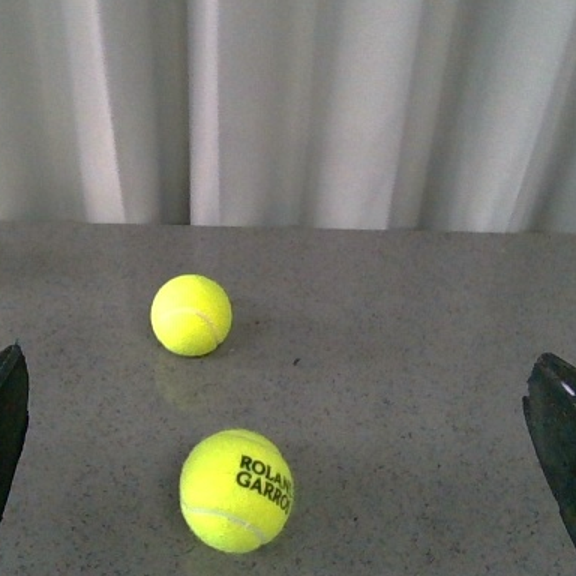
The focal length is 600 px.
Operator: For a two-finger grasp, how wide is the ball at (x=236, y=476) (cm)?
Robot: 6.7 centimetres, roughly.
